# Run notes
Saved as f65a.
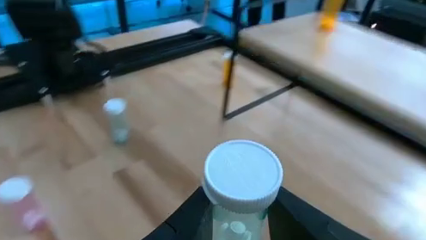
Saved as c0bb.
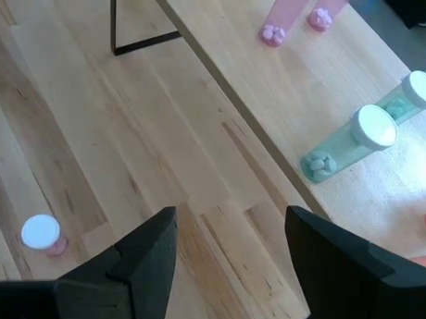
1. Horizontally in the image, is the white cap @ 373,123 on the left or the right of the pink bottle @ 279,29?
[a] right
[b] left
a
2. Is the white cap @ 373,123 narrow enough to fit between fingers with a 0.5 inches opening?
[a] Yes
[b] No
b
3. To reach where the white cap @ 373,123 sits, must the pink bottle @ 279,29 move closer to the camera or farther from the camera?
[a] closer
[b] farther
a
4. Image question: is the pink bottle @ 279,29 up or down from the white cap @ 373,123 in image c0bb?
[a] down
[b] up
b
